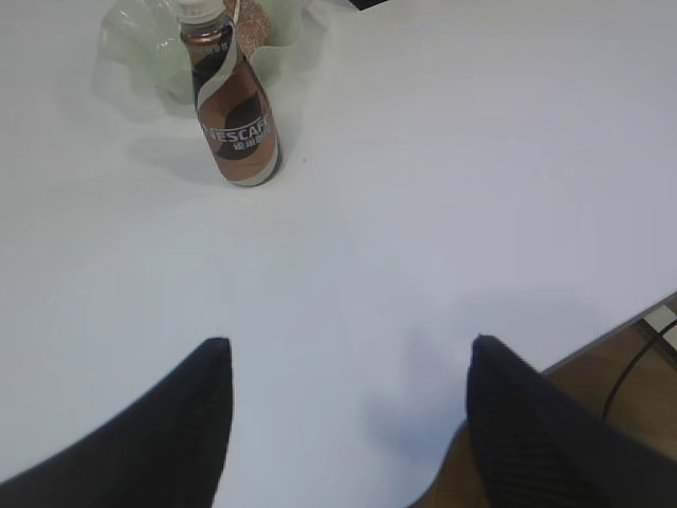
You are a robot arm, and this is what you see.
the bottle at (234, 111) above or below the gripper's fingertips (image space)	Above.
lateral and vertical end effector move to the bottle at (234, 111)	8.2 centimetres left, 2.1 centimetres up.
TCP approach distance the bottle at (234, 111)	29.3 centimetres.
